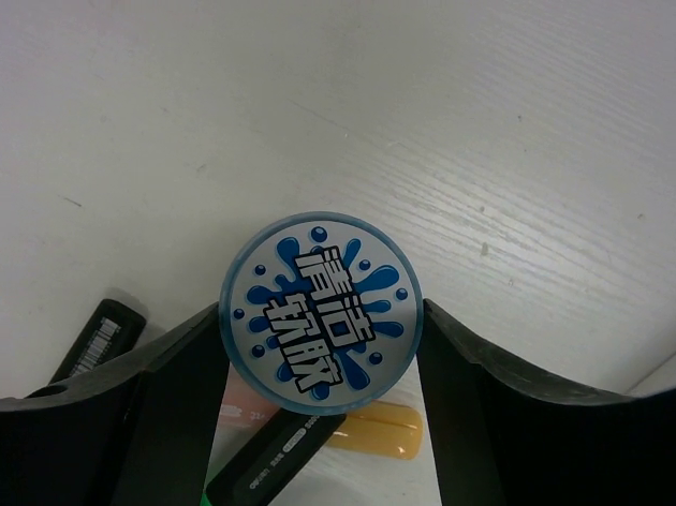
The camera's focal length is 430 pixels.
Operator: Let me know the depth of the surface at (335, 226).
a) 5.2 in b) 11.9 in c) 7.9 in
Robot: a)
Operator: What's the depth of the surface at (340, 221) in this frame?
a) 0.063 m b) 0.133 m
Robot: b)
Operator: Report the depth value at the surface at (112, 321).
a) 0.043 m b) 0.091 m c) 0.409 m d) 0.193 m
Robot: d)
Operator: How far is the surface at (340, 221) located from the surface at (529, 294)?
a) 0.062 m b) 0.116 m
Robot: b)
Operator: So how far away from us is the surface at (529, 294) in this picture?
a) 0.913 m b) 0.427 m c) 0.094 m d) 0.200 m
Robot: d)
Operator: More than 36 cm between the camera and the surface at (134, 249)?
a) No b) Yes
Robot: a)
